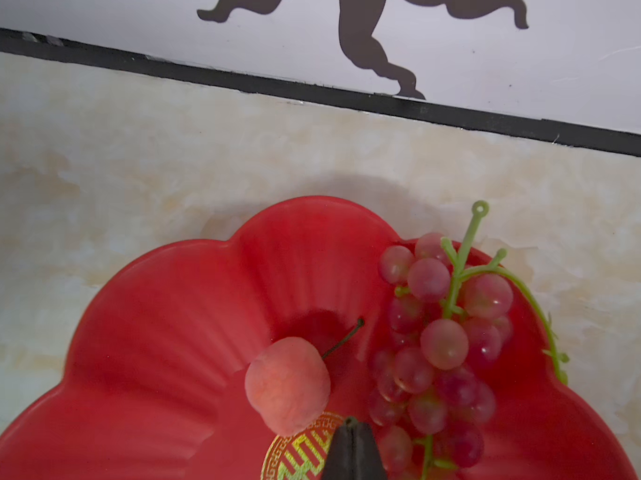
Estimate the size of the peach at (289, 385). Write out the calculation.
Physical size ~ 3.9 cm
Edges: (263, 350), (315, 419)
Size in pixels = sqrt((315 - 263)**2 + (419 - 350)**2) = 86 px
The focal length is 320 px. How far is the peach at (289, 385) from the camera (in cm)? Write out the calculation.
Depth = focal length * physical size / size in pixels = 320 * 3.9 / 86 = 14.5 cm
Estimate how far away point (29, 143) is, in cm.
24.1
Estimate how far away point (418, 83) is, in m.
0.272
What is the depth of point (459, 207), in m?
0.223
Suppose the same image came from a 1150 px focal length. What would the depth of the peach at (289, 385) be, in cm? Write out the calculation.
Depth = focal length * physical size / size in pixels = 1150 * 3.9 / 86 = 52.2 cm
